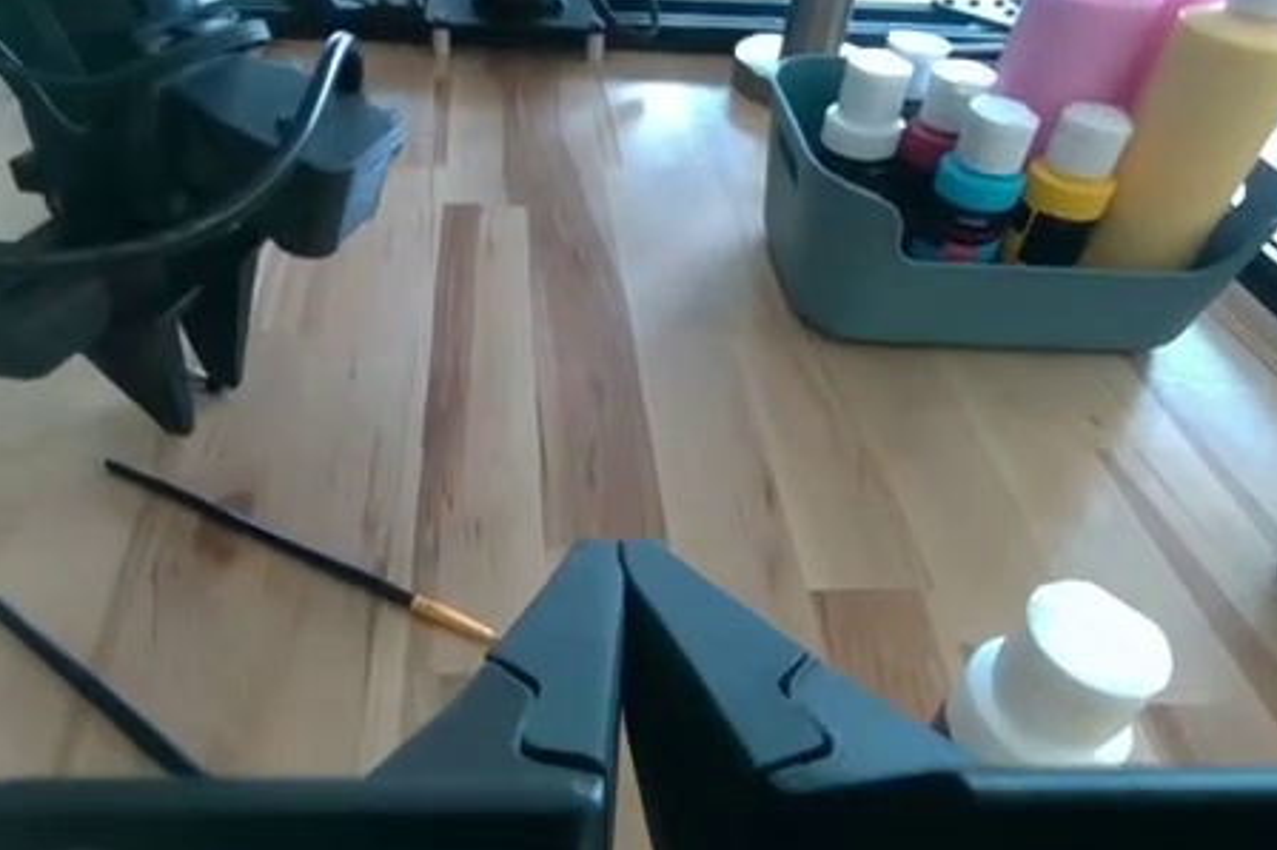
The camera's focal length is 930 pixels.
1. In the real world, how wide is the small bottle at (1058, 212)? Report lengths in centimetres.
3.4 cm
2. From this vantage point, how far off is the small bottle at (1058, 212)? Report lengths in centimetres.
37.6 cm
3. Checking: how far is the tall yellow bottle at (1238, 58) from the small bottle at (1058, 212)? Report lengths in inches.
3.0 in
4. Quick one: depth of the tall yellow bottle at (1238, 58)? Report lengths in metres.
0.332 m
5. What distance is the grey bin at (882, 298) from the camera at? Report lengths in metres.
0.384 m
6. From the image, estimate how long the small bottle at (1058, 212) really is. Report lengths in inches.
2.6 in
